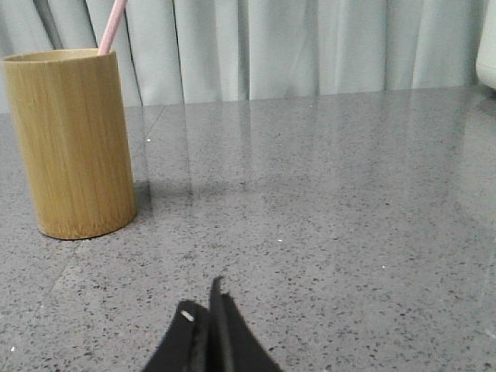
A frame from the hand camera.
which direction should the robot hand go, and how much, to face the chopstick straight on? 63 mm to the left, then 79 mm up
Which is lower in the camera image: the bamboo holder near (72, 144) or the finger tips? the finger tips
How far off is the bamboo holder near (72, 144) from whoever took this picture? around 316 mm
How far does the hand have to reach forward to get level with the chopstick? around 239 mm
